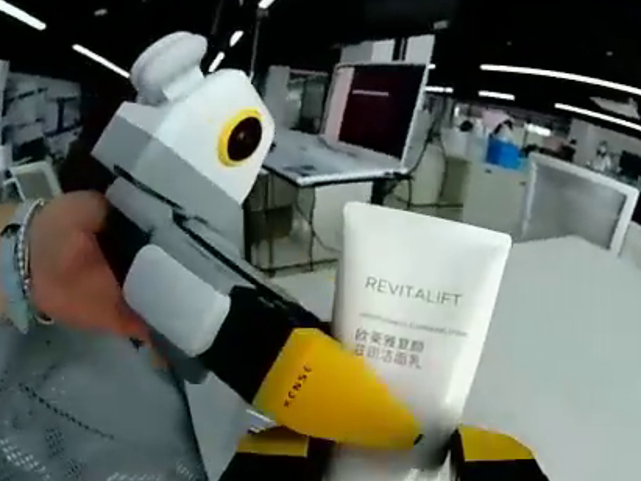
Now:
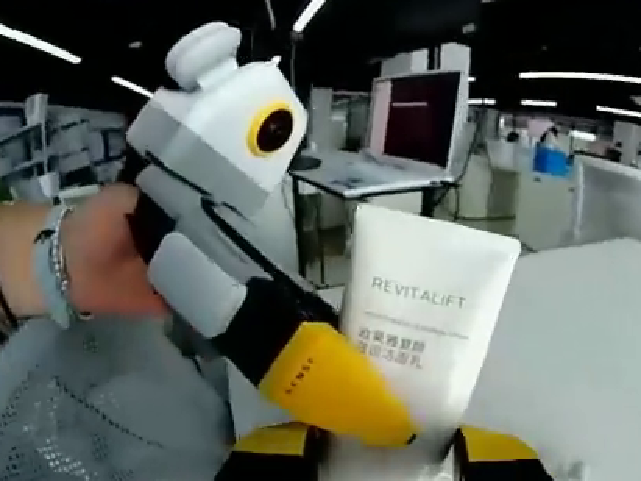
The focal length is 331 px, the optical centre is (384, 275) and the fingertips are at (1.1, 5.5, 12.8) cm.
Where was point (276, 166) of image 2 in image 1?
[245, 176]
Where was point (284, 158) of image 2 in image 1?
[253, 168]
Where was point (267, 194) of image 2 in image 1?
[236, 203]
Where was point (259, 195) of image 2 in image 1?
[229, 203]
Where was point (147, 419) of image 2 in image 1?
[110, 422]
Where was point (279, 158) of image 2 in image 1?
[248, 167]
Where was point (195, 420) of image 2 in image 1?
[160, 424]
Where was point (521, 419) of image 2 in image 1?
[489, 417]
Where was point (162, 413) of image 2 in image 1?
[125, 415]
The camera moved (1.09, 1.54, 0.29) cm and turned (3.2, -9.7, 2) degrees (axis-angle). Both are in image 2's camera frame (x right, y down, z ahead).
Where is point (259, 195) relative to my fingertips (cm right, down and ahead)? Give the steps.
Same point in image 1: (229, 203)
Lens distortion: large, but it has little effect on this depth
Corrected for the turn = (229, 203) rotated by (-3.2, 9.7, -2) degrees = (292, 230)
Shift in y = 230 - 195 = 35 px
Pixels from centre = 230 - 275 = -45 px
Depth = (focal length · move down - pixels from centre · move ahead) / shift = (331 · 1.54 - (-45) · 0.29) / 35 = (509.74 - (-13.05)) / 35 = 522.79 / 35 = 14.9 cm
Right of the camera ≈ -6.0 cm
Down from the camera ≈ -3.9 cm
From the fingertips = (right, down, depth) - fingertips = (-6.0, -3.9, 14.9) - (1.1, 5.5, 12.8) = (-7.1, -9.4, 2.1) cm
Is that point where the fingertips would close? no
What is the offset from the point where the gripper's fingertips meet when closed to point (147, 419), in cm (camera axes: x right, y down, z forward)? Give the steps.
Same point in image 1: (110, 422)
Lens distortion: too large to triangulate
Depth by eye ≈ 21.5 cm
Right of the camera ≈ -20.9 cm
Down from the camera ≈ 12.7 cm
From the fingertips = (right, down, depth) - fingertips = (-20.9, 12.7, 21.5) - (1.1, 5.5, 12.8) = (-22.0, 7.2, 8.7) cm
Is that point where the fingertips would close? no
